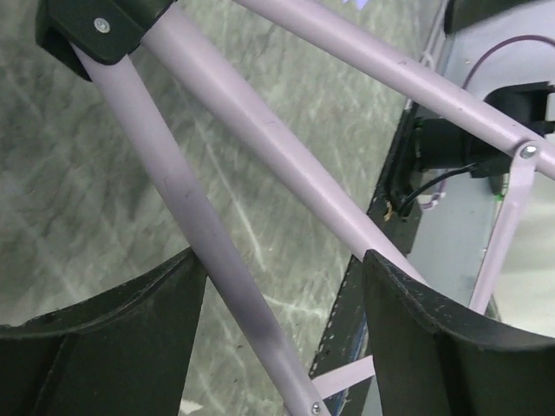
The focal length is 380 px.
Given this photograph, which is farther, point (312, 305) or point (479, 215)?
point (479, 215)

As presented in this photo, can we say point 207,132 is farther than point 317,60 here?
No

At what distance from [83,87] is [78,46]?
0.071 meters

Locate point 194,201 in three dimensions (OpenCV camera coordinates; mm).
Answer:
(-28, -2, 129)

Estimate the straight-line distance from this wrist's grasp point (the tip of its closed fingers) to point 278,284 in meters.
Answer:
0.144

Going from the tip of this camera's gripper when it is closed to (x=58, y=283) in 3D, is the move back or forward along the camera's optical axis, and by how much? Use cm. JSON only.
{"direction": "forward", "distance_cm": 2.3}

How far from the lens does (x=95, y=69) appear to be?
4.65 inches

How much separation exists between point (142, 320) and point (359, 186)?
313 millimetres

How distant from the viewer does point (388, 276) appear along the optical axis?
0.108 m

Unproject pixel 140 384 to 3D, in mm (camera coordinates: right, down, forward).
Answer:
(-31, 41, 88)

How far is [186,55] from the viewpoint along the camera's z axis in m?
0.126

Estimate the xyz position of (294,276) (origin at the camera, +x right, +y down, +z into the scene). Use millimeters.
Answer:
(14, 55, 301)

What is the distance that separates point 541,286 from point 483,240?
581 mm

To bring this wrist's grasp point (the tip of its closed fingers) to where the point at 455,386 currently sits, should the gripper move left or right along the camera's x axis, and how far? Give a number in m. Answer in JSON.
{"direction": "right", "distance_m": 0.027}

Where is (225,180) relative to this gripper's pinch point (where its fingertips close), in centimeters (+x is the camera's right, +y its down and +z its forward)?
(-3.6, -3.6, 9.5)

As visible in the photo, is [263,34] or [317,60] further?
[317,60]

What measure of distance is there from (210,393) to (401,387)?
0.598ft

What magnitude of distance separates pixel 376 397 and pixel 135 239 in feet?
1.146

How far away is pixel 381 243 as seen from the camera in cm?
16.0

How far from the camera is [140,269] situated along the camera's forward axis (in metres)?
0.203

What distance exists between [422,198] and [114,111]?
1.488ft

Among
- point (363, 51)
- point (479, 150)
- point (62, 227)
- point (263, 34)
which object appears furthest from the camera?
point (479, 150)

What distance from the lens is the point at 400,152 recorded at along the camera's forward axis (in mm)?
431

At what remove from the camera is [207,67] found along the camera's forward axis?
5.07 inches

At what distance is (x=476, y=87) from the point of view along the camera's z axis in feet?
2.195

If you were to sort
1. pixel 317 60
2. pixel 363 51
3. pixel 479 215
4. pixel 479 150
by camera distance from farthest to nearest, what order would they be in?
pixel 479 215 → pixel 479 150 → pixel 317 60 → pixel 363 51

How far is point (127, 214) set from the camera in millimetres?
196
